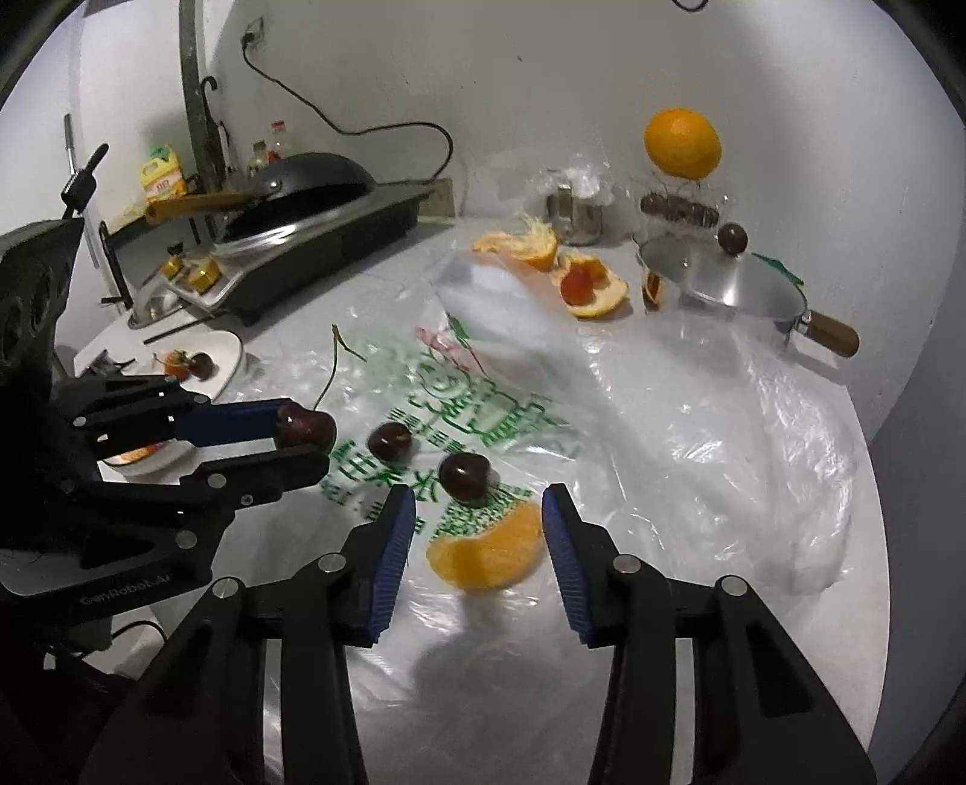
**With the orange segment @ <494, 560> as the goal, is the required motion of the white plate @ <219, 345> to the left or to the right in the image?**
Right

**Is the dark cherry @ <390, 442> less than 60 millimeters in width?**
Yes

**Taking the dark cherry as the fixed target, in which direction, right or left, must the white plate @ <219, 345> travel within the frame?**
Right

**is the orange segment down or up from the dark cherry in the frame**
Down

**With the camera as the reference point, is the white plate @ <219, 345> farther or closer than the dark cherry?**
Farther

